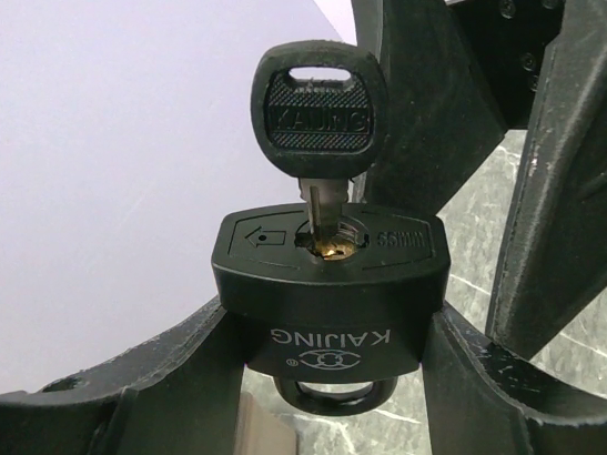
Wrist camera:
1. Is the point at 540,57 nearer the camera than the point at 261,246 is?
No
2. Of the point at 79,381 and the point at 104,258, which is a longer way from the camera?
The point at 104,258
3. For this image, determine the depth of the point at 445,93.
150 mm
